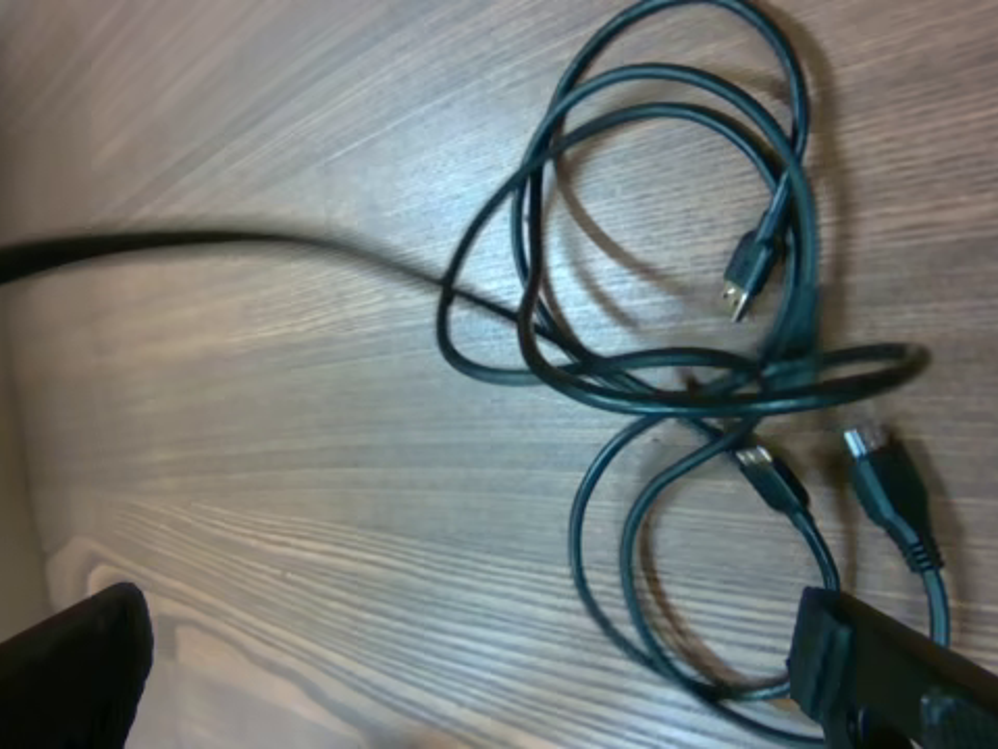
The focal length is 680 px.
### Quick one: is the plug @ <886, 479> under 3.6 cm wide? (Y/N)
Y

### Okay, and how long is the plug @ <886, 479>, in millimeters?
About 50 mm

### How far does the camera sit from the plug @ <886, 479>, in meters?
About 0.223 m

